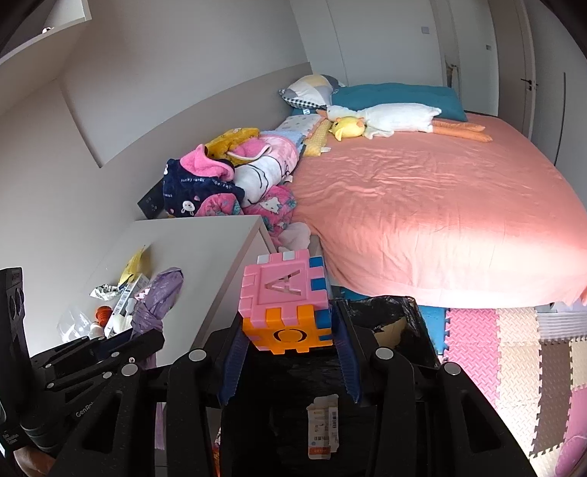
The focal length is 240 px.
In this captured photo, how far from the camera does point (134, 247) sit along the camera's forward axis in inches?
20.57

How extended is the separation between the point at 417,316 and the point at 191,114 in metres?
1.034

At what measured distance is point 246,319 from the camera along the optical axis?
0.330 ft

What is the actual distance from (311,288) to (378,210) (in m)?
0.776

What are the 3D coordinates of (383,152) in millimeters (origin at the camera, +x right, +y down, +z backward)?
(463, -451, -1104)

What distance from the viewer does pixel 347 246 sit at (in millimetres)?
827

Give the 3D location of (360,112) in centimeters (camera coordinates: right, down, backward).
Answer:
(43.1, -81.6, -132.5)

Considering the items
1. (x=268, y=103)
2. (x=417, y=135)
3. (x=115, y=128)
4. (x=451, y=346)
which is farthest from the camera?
(x=268, y=103)

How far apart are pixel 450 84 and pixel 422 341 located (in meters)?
4.111

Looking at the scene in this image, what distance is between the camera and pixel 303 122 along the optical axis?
56.12 inches

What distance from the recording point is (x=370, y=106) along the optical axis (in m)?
1.379

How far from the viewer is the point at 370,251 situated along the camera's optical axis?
808 mm

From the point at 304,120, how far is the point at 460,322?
4.907 feet

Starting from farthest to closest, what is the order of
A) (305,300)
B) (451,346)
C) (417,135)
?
(417,135) > (451,346) > (305,300)

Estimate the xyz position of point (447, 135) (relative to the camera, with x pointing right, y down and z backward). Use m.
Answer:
(0.935, -0.642, -1.116)

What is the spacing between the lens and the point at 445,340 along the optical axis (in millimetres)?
795

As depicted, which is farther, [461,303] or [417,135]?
[417,135]

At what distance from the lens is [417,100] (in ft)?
4.163

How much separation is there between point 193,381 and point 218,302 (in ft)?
1.004

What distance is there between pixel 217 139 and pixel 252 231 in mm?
653

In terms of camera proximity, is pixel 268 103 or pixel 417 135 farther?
pixel 268 103

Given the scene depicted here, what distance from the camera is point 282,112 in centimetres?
161.2

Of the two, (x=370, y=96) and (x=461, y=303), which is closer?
(x=461, y=303)
